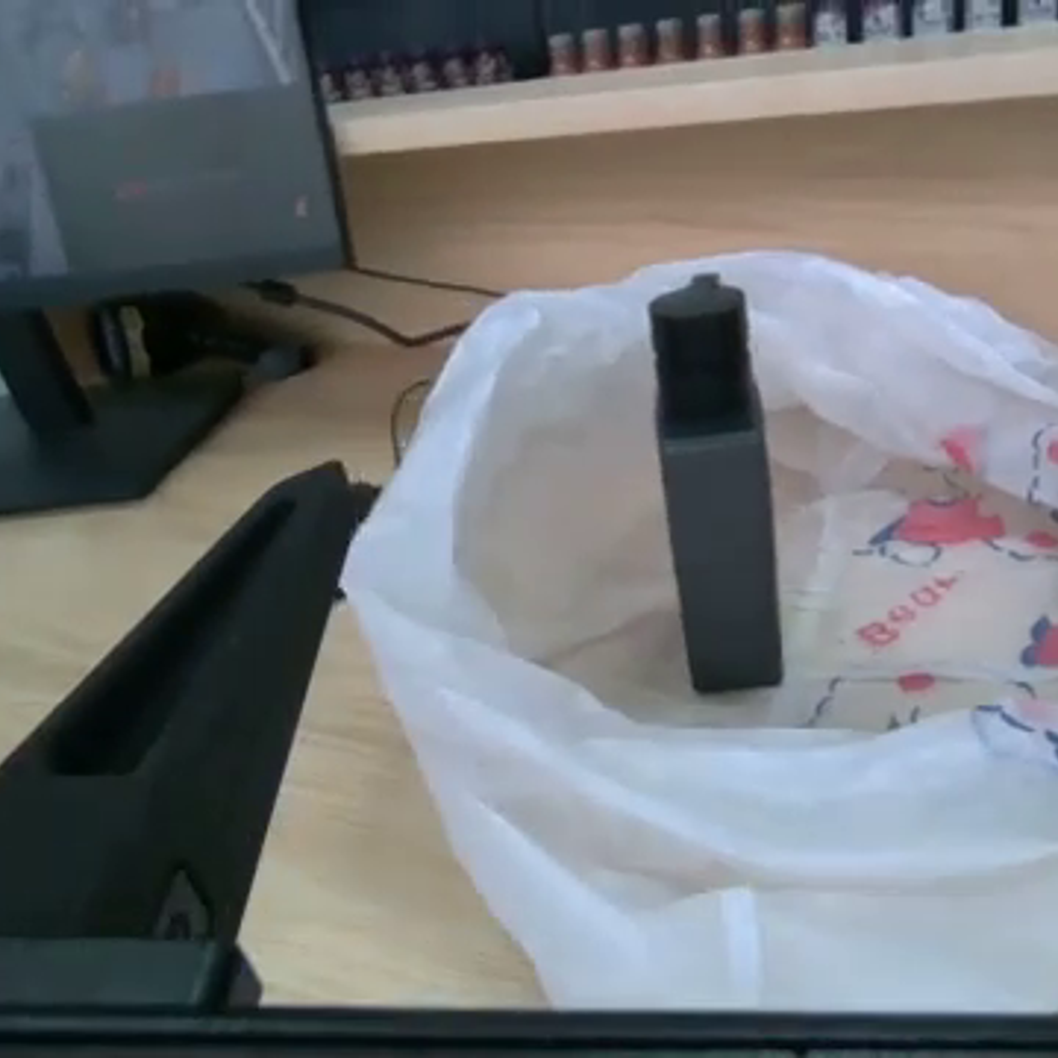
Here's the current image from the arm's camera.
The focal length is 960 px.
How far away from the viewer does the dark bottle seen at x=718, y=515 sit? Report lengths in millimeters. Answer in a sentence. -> I'd say 312 mm.
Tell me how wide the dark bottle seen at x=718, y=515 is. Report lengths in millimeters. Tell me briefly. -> 34 mm wide.
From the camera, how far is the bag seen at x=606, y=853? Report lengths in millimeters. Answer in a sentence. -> The bag seen at x=606, y=853 sits about 249 mm away.
